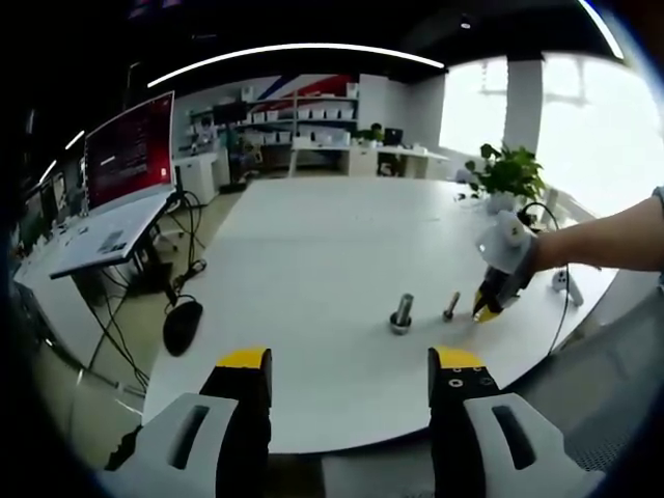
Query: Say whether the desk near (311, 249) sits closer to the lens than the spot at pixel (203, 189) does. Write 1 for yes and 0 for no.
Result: 1
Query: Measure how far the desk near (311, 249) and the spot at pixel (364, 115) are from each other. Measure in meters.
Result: 5.375
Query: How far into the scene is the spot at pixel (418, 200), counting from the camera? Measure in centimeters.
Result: 89.9
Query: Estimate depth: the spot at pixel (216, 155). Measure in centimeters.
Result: 299.5
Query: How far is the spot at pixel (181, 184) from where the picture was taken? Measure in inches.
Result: 101.3
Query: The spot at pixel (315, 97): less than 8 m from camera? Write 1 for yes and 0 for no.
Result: 1
